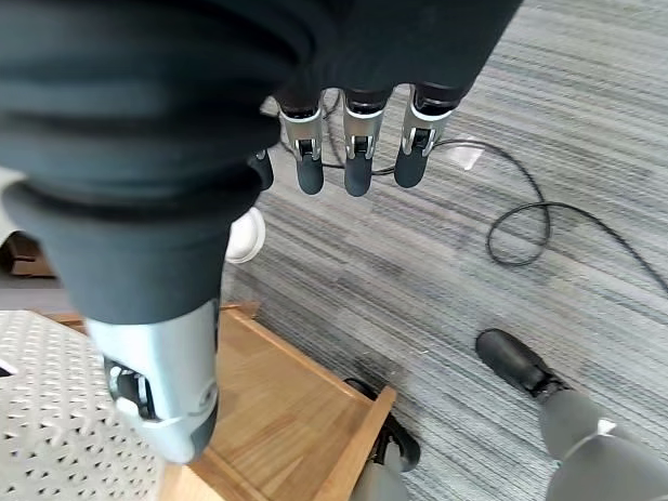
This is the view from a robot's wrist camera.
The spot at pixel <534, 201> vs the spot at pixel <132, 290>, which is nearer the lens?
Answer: The spot at pixel <132, 290>.
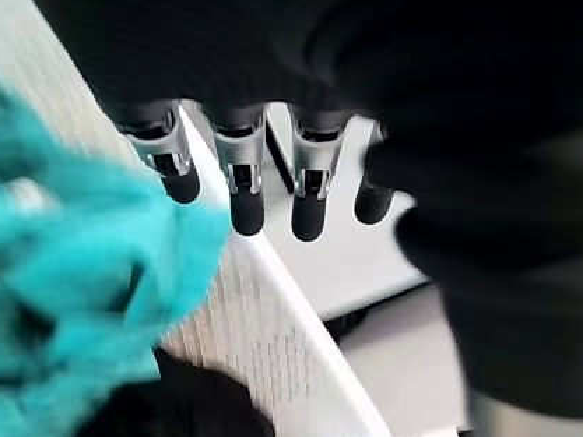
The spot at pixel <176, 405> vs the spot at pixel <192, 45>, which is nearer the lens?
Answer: The spot at pixel <192, 45>.
